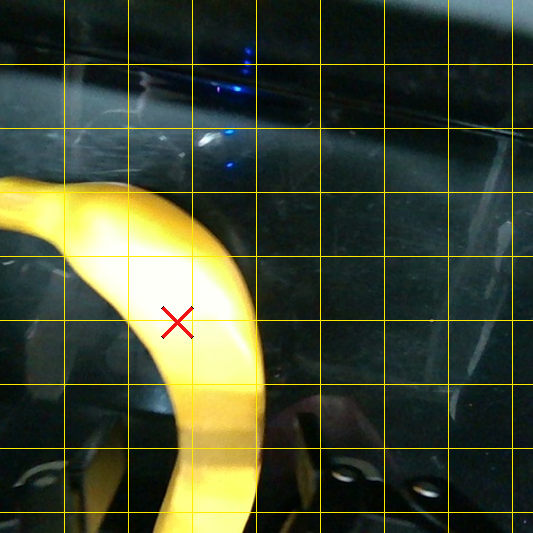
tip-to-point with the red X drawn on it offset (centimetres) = left 0.8, then up 4.9, then back 2.6
